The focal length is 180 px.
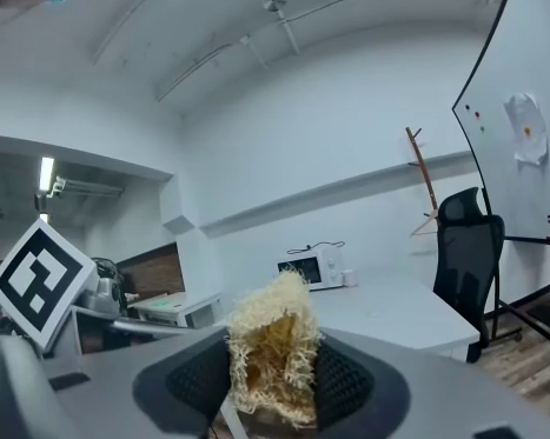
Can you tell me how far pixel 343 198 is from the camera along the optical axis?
1.48 m

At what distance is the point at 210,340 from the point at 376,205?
1.56 meters

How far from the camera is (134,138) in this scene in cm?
147.9

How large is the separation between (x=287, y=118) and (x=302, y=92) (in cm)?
31.7

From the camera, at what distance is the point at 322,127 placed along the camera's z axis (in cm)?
146.1

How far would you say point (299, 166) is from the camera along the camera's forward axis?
4.959 ft

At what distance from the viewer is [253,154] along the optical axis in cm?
170.1

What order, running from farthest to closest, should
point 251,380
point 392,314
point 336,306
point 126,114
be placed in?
point 126,114, point 336,306, point 392,314, point 251,380

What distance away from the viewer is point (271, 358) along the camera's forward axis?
8.1 cm

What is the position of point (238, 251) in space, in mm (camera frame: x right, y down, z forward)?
(-393, 340, 1852)

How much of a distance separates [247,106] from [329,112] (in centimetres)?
88.4

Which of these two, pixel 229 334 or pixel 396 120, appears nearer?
pixel 229 334

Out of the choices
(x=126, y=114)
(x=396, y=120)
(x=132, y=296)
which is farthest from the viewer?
(x=132, y=296)

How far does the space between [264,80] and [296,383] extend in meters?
2.34

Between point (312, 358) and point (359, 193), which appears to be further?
point (359, 193)

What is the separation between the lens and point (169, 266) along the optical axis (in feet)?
7.67

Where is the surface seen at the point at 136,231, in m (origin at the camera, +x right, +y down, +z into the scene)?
(-2.432, 0.158, 2.603)

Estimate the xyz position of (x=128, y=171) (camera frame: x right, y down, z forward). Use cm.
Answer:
(-152.0, -54.5, 152.0)

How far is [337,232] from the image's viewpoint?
1.47m

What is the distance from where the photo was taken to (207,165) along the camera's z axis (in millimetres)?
1925

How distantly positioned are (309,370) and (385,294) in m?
0.83

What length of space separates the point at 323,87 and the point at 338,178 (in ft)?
3.07

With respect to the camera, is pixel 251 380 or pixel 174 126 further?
pixel 174 126
